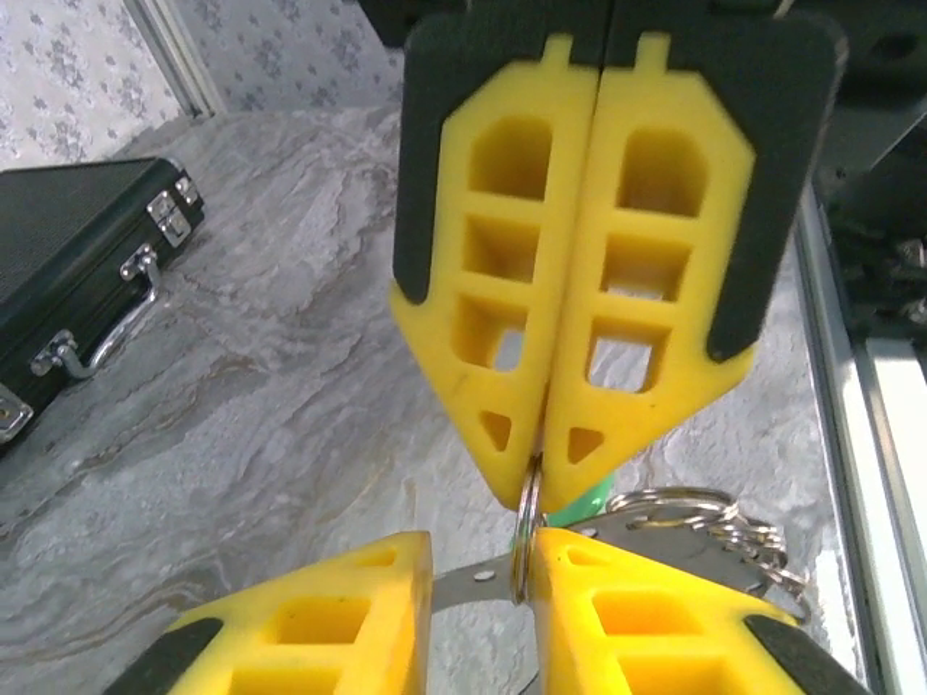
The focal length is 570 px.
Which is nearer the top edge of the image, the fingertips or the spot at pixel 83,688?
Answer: The fingertips are closer to the top edge than the spot at pixel 83,688.
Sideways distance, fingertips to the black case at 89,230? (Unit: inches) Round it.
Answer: Should be 11 inches left.
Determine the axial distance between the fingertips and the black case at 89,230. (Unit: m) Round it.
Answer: It's 0.33 meters.
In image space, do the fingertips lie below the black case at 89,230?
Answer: Yes.
